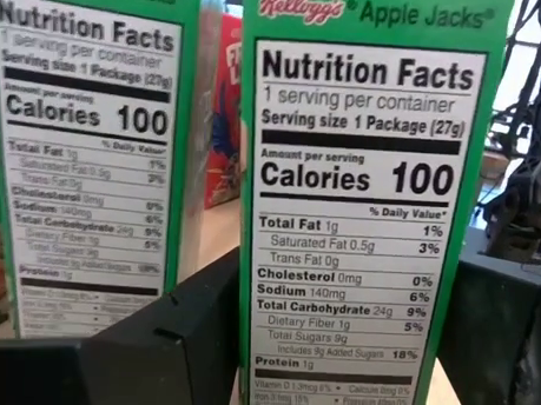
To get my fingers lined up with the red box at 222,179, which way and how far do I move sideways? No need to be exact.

6 centimetres to the left

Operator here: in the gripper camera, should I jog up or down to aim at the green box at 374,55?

up

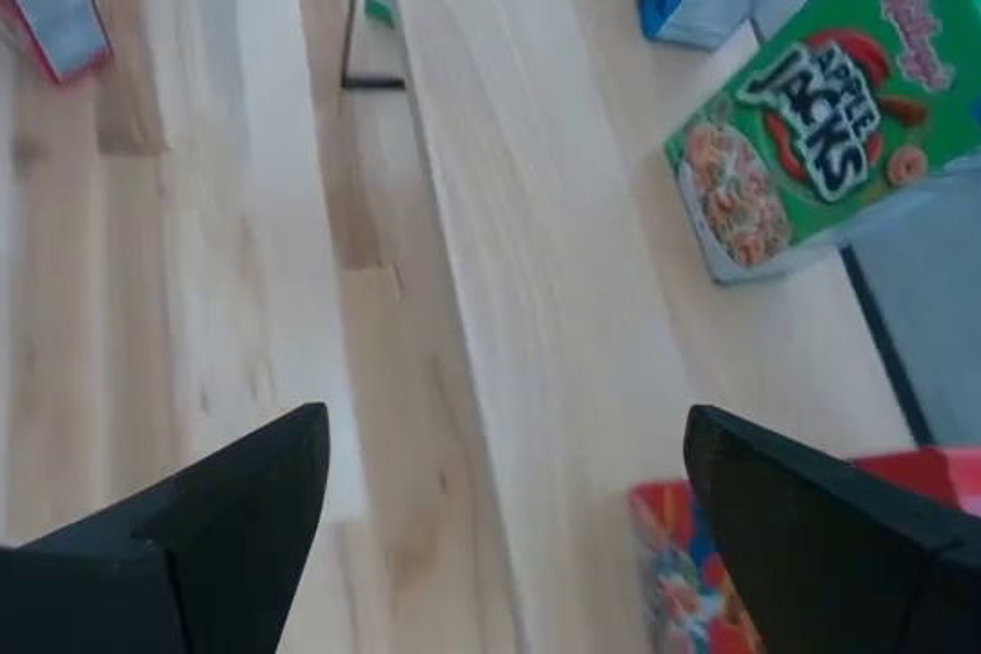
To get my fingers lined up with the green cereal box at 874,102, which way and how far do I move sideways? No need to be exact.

12 centimetres to the right

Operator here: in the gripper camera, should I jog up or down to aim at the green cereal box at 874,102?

up

